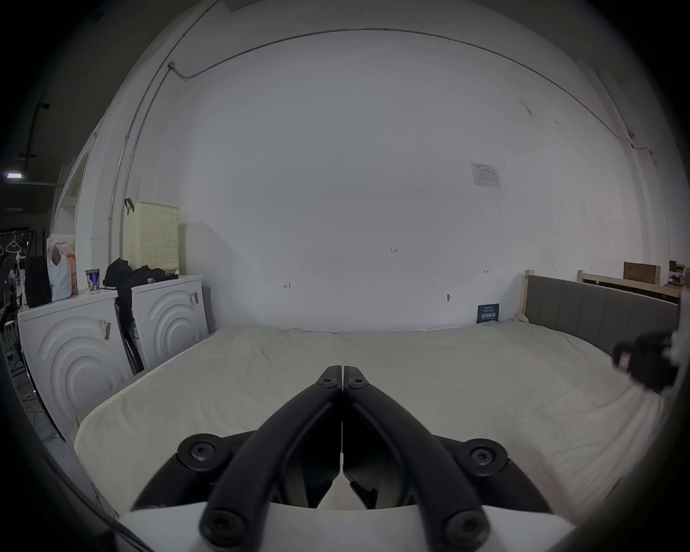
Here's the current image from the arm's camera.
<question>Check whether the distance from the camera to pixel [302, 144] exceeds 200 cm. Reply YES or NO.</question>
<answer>NO</answer>
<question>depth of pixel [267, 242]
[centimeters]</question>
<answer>120.4</answer>
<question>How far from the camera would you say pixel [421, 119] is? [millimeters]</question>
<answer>1038</answer>
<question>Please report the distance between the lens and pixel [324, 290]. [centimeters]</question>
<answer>119.8</answer>
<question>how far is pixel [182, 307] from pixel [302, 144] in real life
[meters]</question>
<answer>1.248</answer>
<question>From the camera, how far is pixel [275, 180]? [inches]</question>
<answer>45.6</answer>
